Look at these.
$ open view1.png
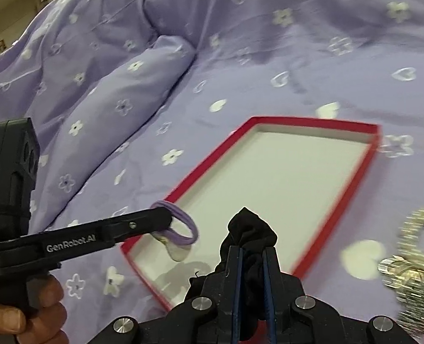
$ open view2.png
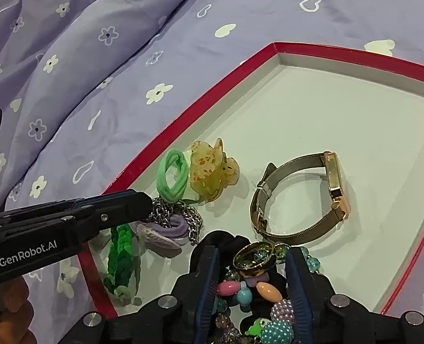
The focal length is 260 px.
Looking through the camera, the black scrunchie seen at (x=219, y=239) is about 14.2 centimeters away.
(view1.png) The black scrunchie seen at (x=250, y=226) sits 13.4 centimeters from the camera.
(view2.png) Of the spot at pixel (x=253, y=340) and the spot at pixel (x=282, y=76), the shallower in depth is the spot at pixel (x=253, y=340).
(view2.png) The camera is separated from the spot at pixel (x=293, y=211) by 14.9 centimeters.
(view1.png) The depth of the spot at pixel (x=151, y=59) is 68.9 centimeters.
